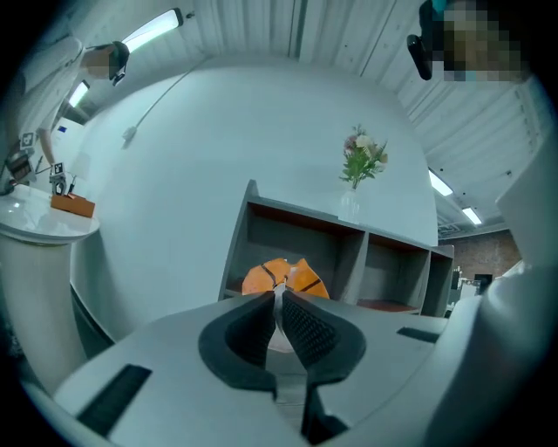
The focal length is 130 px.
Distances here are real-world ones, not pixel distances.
Point 370,209 and point 211,121: distance?
=> 33.3 in
Need to know the nearer one: point 370,209 or point 212,274.
=> point 212,274
What's the range from the camera to point 211,121?
=> 20.5 in
How far does point 296,262 lie from the point of view of this shot?
=> 15.9 in
depth from camera for point 347,203
=> 14.5 in
is point 240,251 closer than 5.3 in to the camera
=> no
